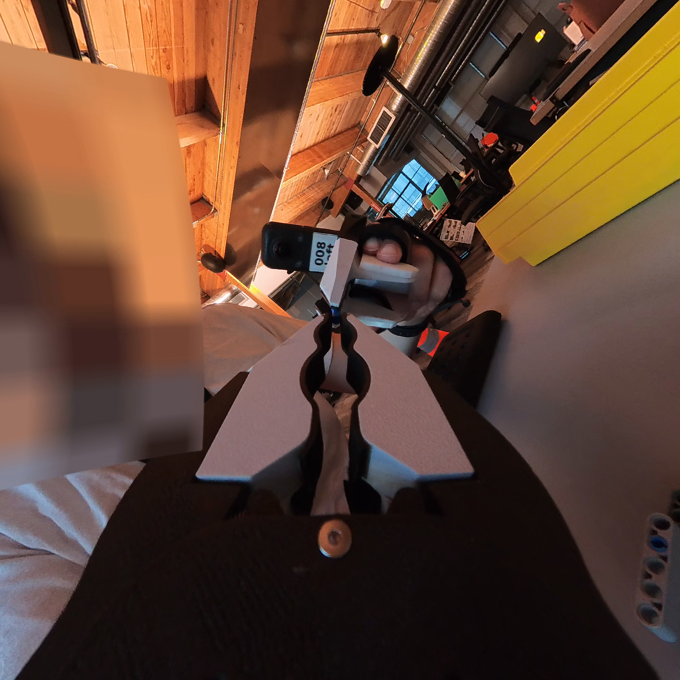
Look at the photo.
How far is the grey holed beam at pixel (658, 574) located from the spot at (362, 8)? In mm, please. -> Close to 5818 mm.
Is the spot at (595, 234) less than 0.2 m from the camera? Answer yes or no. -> no
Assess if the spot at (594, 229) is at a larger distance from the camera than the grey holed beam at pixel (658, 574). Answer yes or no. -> yes
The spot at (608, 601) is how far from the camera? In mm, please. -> That's 117 mm.
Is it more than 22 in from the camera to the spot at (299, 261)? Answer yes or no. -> no
